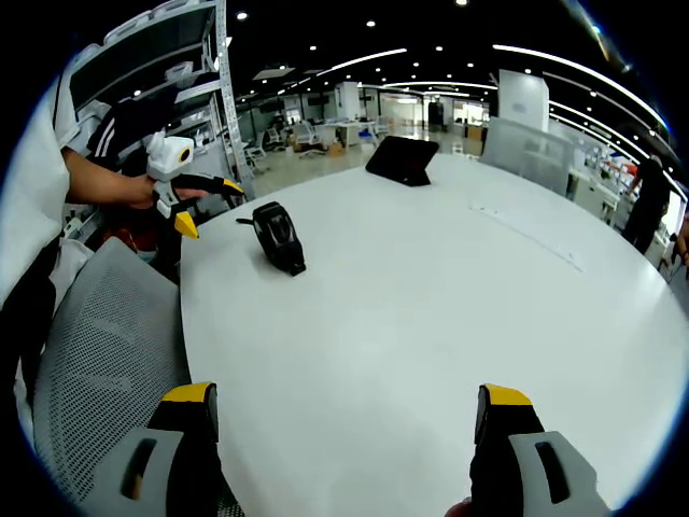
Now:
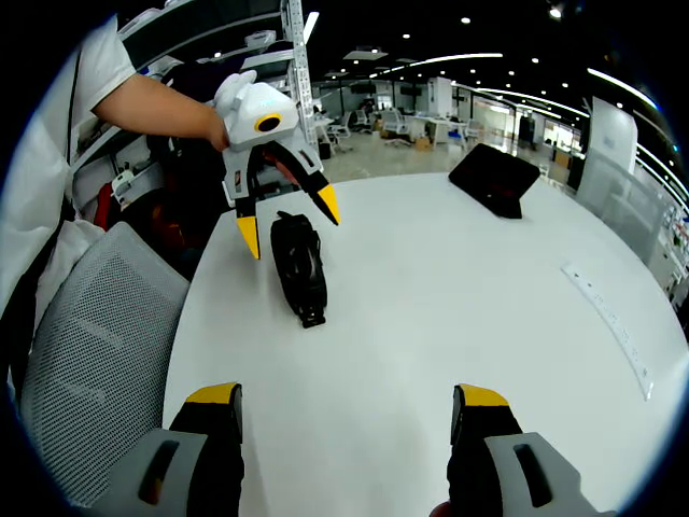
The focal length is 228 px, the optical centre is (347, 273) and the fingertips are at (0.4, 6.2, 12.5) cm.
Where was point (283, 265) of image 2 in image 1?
[270, 232]
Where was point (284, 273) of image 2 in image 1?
[271, 240]
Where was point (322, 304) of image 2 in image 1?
[300, 256]
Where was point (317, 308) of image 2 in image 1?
[297, 260]
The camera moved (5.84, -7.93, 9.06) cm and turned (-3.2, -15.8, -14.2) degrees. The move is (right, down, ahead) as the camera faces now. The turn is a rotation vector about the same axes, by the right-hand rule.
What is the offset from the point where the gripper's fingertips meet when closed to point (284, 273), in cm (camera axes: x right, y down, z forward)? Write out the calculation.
In image 1: (271, 240)
Lens distortion: small
Corrected for the turn = (271, 240) rotated by (3.2, 15.8, 14.2) degrees = (347, 219)
Shift in x = 347 - 284 = 63 px
Pixels from centre = 347 - 347 = 0 px
Depth = (focal length × move right - pixels from centre × move ahead) / shift = (228 × 5.84 - 0 × 9.06) / 63 = (1331.52 - 0) / 63 = 1331.52 / 63 = 21.1 cm
Right of the camera ≈ -6.0 cm
Down from the camera ≈ -0.1 cm
From the fingertips = (right, down, depth) - fingertips = (-6.0, -0.1, 21.1) - (0.4, 6.2, 12.5) = (-6.4, -6.3, 8.6) cm
Between the fingers? no
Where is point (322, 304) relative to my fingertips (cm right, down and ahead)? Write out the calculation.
In image 1: (300, 256)
Lens distortion: small
Corrected for the turn = (300, 256) rotated by (3.2, 15.8, 14.2) degrees = (370, 240)
Shift in y = 240 - 304 = -64 px
Pixels from centre = 240 - 273 = -33 px
Depth = (focal length × move down - pixels from centre × move ahead) / shift = (228 × (-7.93) - (-33) × 9.06) / (-64) = (-1808.04 - (-298.98)) / (-64) = -1509.06 / (-64) = 23.6 cm
Right of the camera = (x - centre x) × depth / focal length = (322 - 347) × 23.6 / 228 = -2.6 cm
Down from the camera = (y - centre y) × depth / focal length = (304 - 273) × 23.6 / 228 = 3.2 cm
From the fingertips = (right, down, depth) - fingertips = (-2.6, 3.2, 23.6) - (0.4, 6.2, 12.5) = (-3.0, -3.0, 11.1) cm
Between the fingers? no
